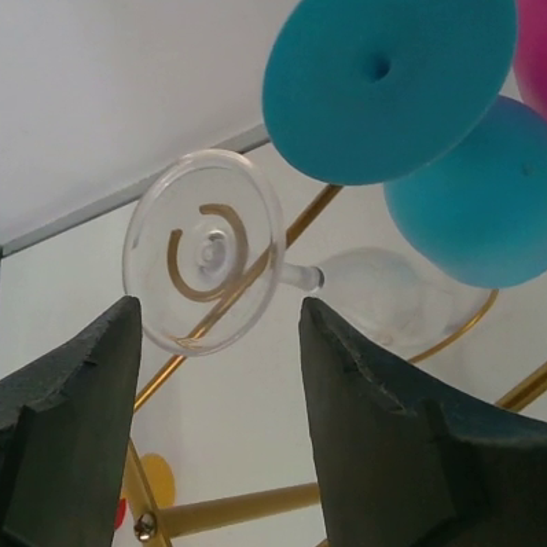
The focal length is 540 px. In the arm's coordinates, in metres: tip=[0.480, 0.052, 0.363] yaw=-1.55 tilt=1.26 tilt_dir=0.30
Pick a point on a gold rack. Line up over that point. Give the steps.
Gold rack: pixel (158, 525)
Going straight down, the gripper lands at: (516, 355)
Error right in the image ≈ -0.044 m
Error up in the image ≈ -0.067 m
Image right, in the arm's axes = (cos(yaw), sin(yaw)) = (cos(-1.55), sin(-1.55)) = (0.021, -1.000)
Image up, in the arm's axes = (-sin(yaw), cos(yaw)) = (1.000, 0.021)
Move = error right * image right + error up * image up = -0.044 * (0.021, -1.000) + (-0.067) * (1.000, 0.021) = (-0.068, 0.043) m
Target = tip + move = (0.480, 0.052) + (-0.068, 0.043) = (0.412, 0.095) m
Length of the move = sqrt((-0.068)^2 + 0.043^2) = 0.080 m
Lined up already (within 0.02 m)? 0.080 >= 0.02, so no
